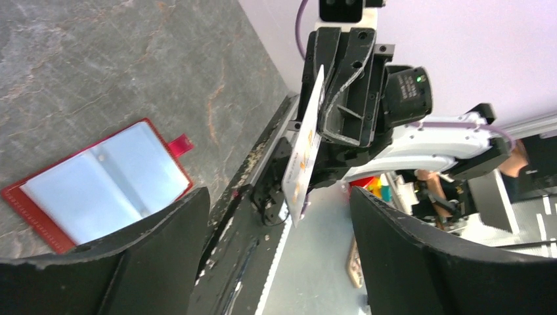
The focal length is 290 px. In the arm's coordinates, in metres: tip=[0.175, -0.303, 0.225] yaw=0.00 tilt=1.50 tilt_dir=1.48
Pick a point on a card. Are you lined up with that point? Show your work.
Card: pixel (305, 144)
Spot straight below the gripper: (89, 256)
Error right in the image ≈ 0.010 m
Error up in the image ≈ 0.032 m
Image right, in the arm's axes = (cos(yaw), sin(yaw)) = (cos(0.00), sin(0.00)) = (1.000, 0.000)
Image up, in the arm's axes = (-sin(yaw), cos(yaw)) = (0.000, 1.000)
Move = error right × image right + error up × image up = 0.010 × (1.000, 0.000) + 0.032 × (0.000, 1.000) = (0.010, 0.032) m
New position = tip + move = (0.175, -0.303) + (0.010, 0.032) = (0.185, -0.271) m
Distance to move = √(0.010² + 0.032²) = 0.034 m
Lined up (within 0.02 m)? 0.034 ≥ 0.02, so no
